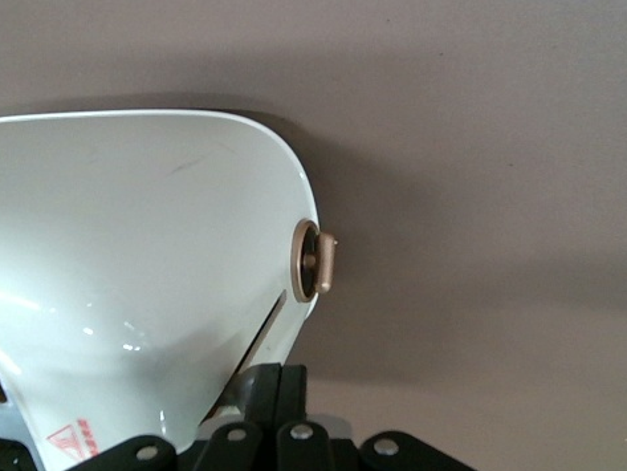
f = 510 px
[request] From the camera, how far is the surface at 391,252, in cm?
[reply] about 28.2 centimetres
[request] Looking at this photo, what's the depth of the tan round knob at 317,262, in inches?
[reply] about 9.6 inches
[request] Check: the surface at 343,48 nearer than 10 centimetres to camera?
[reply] no
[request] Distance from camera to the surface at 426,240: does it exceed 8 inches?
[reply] yes
